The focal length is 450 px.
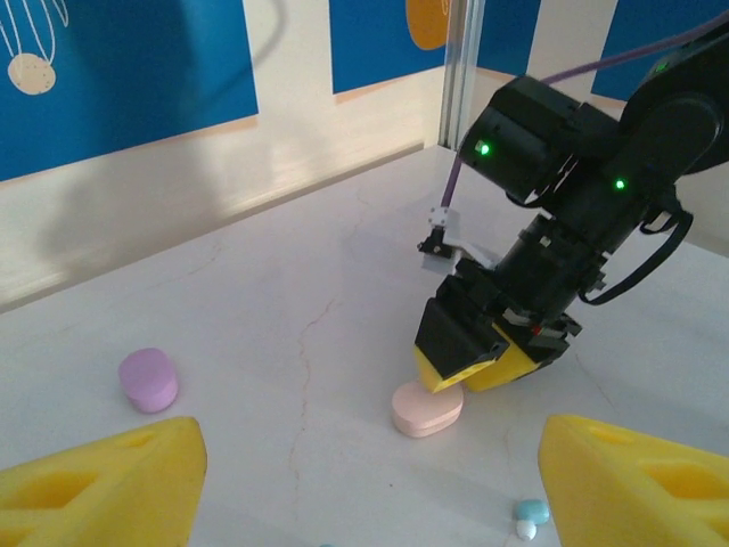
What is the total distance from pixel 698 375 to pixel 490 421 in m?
0.205

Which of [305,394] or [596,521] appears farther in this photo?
[305,394]

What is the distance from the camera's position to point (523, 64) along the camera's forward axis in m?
0.718

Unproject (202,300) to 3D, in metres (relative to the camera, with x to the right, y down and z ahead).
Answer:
(-0.177, 0.030, 0.486)

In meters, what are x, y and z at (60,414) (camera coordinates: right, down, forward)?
(-0.255, 0.119, 0.372)

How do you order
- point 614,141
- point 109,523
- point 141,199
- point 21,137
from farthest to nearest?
1. point 141,199
2. point 21,137
3. point 614,141
4. point 109,523

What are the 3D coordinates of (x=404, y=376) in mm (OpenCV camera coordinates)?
(36, 93, 404)

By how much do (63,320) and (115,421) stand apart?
0.159 meters

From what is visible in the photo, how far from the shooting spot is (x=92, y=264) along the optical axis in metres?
0.528

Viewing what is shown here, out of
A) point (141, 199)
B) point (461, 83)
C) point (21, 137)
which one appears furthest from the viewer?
point (461, 83)

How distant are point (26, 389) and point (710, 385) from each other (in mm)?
605

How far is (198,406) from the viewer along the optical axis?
37.9 cm

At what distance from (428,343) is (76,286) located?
0.415 meters

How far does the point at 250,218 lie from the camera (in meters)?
0.619

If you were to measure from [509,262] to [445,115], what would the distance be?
60.0 cm

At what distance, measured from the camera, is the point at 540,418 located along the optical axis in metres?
0.368

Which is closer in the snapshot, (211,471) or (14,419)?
(211,471)

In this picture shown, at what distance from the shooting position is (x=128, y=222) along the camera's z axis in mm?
534

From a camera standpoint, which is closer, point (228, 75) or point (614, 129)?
point (614, 129)

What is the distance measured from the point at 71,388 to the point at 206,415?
0.131 meters

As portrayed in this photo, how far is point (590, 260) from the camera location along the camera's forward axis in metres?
0.293

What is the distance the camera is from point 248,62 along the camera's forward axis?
1.794 feet

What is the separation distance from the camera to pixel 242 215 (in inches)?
25.18
